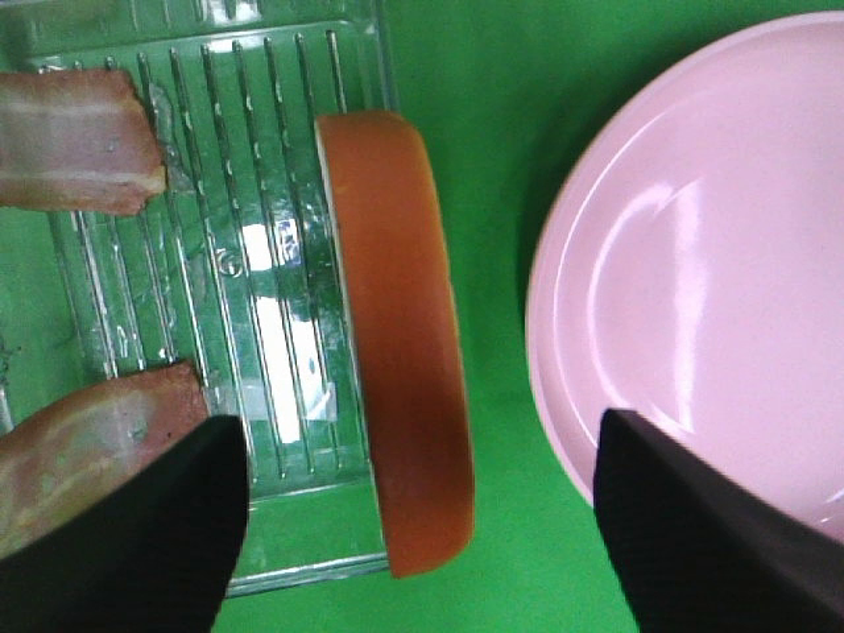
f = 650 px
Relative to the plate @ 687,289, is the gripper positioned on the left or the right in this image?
left

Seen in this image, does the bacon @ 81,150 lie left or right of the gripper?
left

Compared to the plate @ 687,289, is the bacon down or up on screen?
up

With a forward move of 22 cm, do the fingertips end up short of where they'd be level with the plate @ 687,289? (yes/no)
no

